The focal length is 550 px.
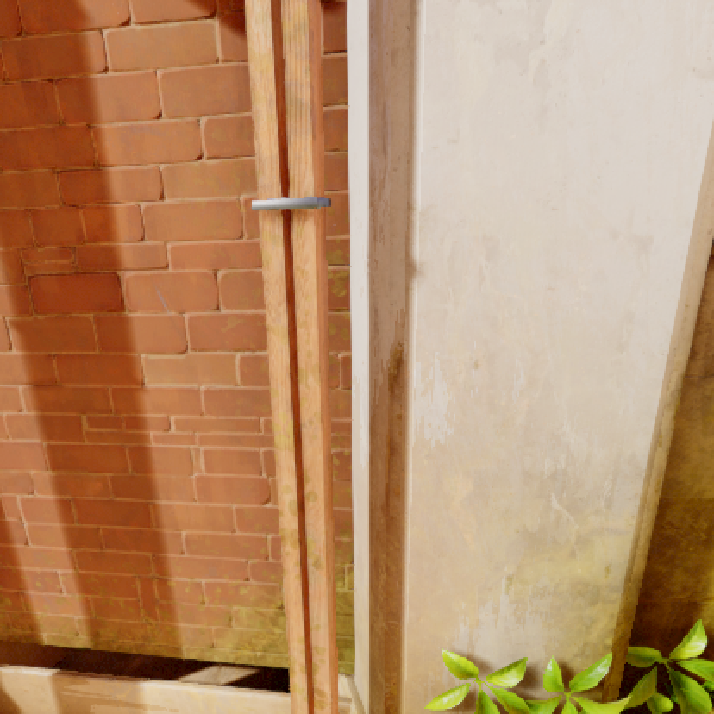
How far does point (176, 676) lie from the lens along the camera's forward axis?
2.59 m

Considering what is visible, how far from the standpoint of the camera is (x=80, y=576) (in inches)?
82.2

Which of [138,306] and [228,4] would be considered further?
[138,306]

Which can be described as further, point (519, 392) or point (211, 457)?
point (211, 457)

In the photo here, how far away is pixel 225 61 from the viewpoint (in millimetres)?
1597

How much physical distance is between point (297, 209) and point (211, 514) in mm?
1261

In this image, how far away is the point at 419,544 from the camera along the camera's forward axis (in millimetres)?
1500

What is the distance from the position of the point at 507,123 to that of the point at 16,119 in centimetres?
143

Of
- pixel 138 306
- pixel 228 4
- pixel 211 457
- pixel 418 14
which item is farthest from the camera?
pixel 211 457

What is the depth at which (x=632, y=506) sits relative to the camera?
1.43m

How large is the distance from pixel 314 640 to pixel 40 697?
1600 mm

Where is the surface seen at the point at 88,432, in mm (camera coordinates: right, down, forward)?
(-983, 278, 1915)

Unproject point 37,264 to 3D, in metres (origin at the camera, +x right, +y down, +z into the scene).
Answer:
(-1.06, -0.30, 1.77)

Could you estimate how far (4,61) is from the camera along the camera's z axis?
1.63m

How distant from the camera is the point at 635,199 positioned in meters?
1.26

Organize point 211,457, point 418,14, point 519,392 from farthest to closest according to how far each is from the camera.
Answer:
point 211,457
point 519,392
point 418,14

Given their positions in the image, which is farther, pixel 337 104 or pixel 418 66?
pixel 337 104

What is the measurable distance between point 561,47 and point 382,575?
4.50ft

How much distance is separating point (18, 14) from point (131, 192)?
0.55 meters

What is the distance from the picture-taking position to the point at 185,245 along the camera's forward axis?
1727 millimetres

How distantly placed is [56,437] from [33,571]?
2.17 feet

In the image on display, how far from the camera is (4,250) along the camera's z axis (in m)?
1.77

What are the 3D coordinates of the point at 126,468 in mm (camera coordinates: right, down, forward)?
(-857, 416, 1941)
